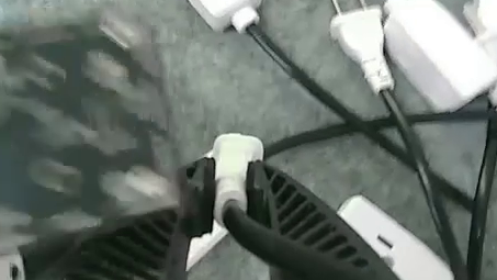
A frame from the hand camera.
**Question:** If a divider is placed between the loose two-prong plug at pixel (358, 35) and the white block adapter at pixel (437, 51), on which side of it in the image does the white block adapter at pixel (437, 51) end up, right or left?
**Answer:** right

**Question:** Suppose the loose two-prong plug at pixel (358, 35) got nudged directly away from the white block adapter at pixel (437, 51). Would it move to the left or right in the image?
**Answer:** left

